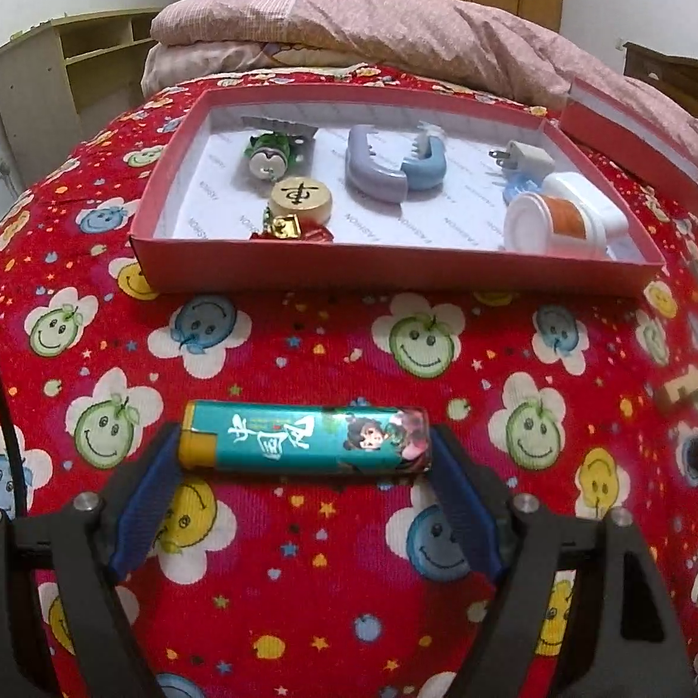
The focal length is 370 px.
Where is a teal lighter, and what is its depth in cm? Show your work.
Pixel: (223, 435)
Edge pixels: (303, 474), (306, 406)
Span in pixels = sqrt((306 - 303)**2 + (474 - 406)**2) = 68 px
True span ~ 2.1 cm
Depth = focal length * true span / span in pixels = 370 * 2.1 / 68 = 11.4 cm
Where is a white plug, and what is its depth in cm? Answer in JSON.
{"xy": [525, 158], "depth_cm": 18.7}
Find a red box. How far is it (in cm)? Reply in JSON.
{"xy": [174, 263], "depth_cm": 13.4}
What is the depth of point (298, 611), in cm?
8.6
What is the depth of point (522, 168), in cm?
19.2
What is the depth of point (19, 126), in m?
0.870
